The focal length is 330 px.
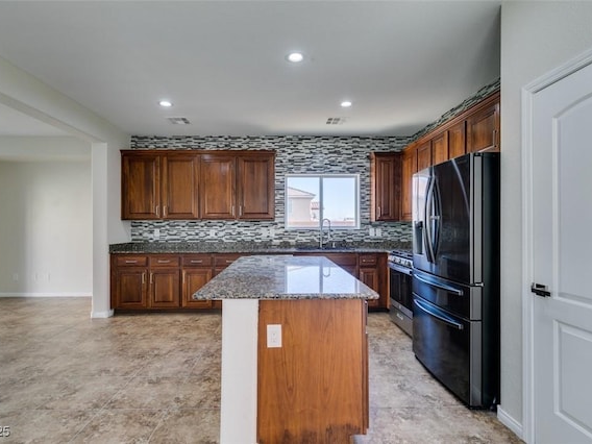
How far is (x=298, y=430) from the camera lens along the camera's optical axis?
71.2 inches

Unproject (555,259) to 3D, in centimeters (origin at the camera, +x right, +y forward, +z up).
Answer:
(135, 176, -19)

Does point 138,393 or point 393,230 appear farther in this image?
point 393,230

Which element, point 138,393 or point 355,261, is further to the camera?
point 355,261

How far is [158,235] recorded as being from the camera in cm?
518

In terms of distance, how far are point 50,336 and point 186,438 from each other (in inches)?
108

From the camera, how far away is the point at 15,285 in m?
5.62

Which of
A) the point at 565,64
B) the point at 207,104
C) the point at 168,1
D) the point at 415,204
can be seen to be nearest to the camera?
the point at 565,64

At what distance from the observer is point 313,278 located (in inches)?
86.0

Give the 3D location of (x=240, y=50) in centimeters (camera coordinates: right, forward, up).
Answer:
(-44, 258, 136)

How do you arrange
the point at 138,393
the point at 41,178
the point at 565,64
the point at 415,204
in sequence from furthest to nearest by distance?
the point at 41,178
the point at 415,204
the point at 138,393
the point at 565,64

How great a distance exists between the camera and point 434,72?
3.04 metres

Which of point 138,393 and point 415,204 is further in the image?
point 415,204

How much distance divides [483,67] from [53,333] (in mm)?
5281

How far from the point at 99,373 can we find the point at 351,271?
3.17m

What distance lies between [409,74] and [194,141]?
11.1 ft

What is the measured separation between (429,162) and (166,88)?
10.3ft

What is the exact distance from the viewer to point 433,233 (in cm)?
269

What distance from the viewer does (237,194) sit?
16.2 feet

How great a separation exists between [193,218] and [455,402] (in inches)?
156

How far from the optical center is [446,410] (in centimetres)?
229

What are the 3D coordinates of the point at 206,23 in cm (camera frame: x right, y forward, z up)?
(-61, 223, 136)

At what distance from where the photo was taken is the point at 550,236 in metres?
1.79
